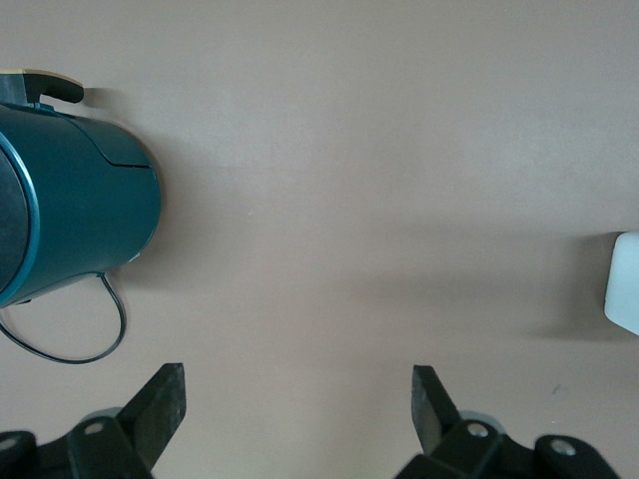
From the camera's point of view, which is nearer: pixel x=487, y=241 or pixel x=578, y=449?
The closer one is pixel x=578, y=449.
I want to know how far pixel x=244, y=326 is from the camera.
It's roughly 24.8 in from the lens.
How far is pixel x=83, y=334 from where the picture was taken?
It's roughly 25.2 in from the lens.
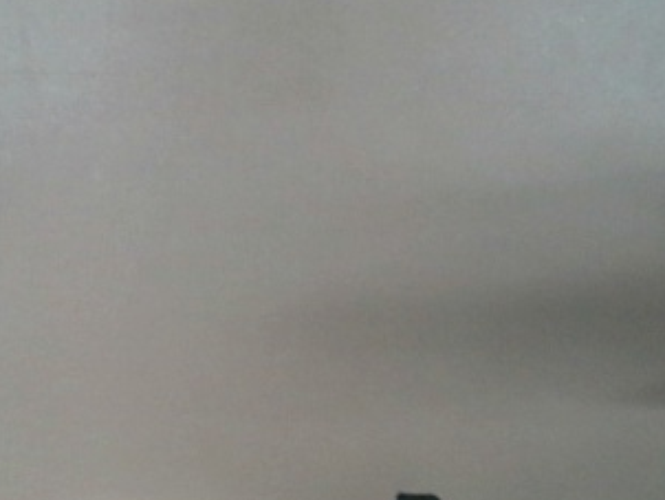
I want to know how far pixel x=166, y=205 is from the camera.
It's roughly 23.7 in from the lens.
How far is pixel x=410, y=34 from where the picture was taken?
It's roughly 23.7 in from the lens.
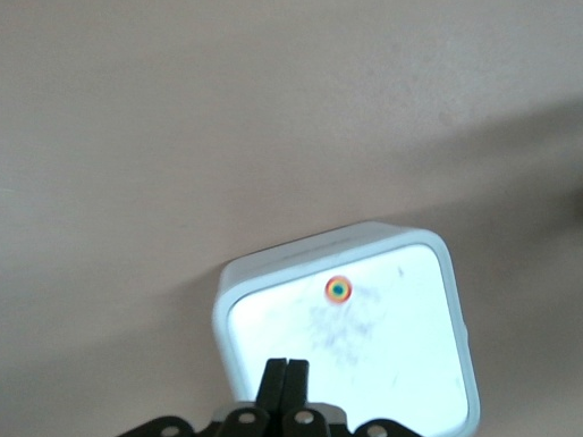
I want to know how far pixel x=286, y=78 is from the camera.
It's roughly 14.0 in from the lens.
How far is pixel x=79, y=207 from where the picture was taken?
It's roughly 13.4 in from the lens.
